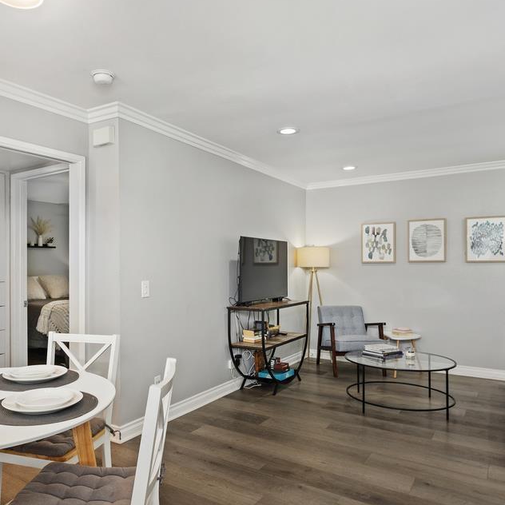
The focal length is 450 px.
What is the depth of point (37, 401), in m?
1.739
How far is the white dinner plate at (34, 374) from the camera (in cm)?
214.8
